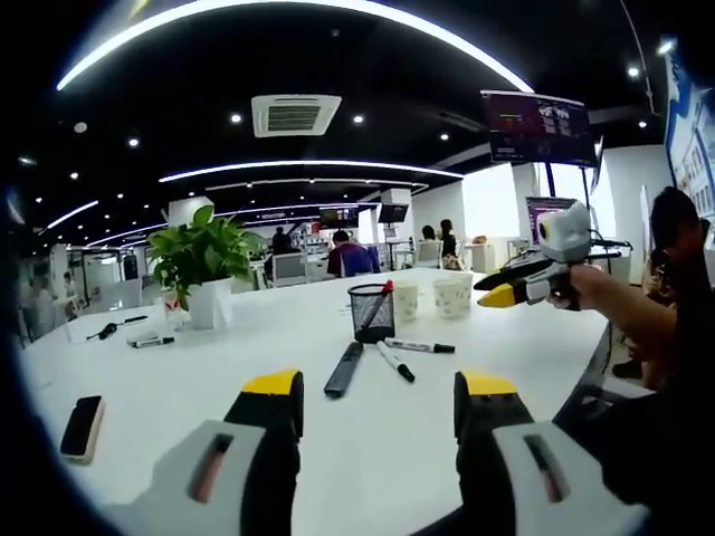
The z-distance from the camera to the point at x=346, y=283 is 115.4 cm.
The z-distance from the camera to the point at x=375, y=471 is 14.6 cm.
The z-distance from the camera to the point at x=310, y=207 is 576.0 cm.
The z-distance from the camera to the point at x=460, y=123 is 318.8 cm.
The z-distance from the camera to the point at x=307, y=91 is 207.7 cm.
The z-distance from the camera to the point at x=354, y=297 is 42.6 cm.
